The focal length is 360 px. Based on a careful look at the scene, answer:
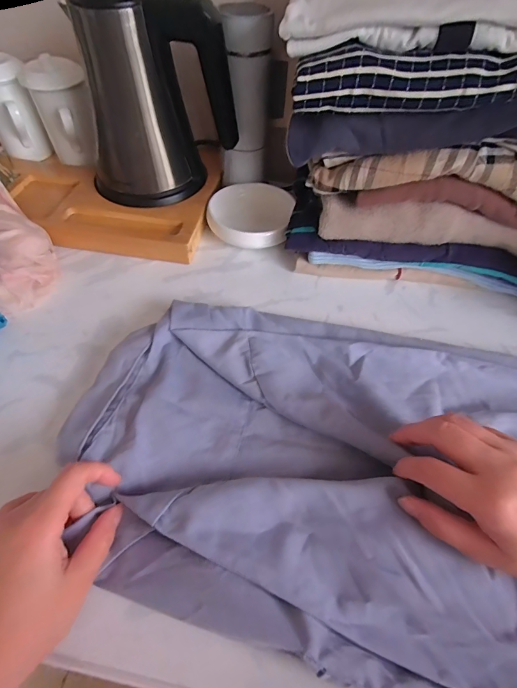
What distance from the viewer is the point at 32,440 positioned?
30.5 cm

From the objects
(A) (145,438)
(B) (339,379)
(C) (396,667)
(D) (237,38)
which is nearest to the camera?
(C) (396,667)

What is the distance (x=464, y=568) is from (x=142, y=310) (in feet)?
1.21

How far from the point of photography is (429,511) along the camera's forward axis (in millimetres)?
248

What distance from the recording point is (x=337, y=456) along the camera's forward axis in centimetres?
30.2

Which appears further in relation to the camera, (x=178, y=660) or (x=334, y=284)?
(x=334, y=284)

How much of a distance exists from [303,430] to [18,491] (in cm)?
23.4

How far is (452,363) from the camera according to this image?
360 millimetres

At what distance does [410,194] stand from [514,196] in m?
0.10

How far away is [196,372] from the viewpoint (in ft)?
1.10

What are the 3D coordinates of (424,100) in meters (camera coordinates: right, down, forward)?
(0.135, -0.198, 0.303)

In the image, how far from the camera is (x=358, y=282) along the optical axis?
44.2cm

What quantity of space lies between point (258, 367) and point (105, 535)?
0.592ft

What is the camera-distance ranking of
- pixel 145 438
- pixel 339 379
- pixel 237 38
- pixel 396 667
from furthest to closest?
pixel 237 38
pixel 339 379
pixel 145 438
pixel 396 667

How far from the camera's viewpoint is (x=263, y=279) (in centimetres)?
44.7

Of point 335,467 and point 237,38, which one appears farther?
point 237,38

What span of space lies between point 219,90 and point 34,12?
0.31 meters

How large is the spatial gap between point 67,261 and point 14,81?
9.65 inches

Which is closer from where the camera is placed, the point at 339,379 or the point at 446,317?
the point at 339,379

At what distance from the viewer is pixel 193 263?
0.46 m

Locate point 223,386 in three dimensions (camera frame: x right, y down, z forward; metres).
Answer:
(-0.033, 0.040, 0.334)

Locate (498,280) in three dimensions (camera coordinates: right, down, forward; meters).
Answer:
(0.273, -0.072, 0.419)

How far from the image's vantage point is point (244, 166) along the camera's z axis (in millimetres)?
505
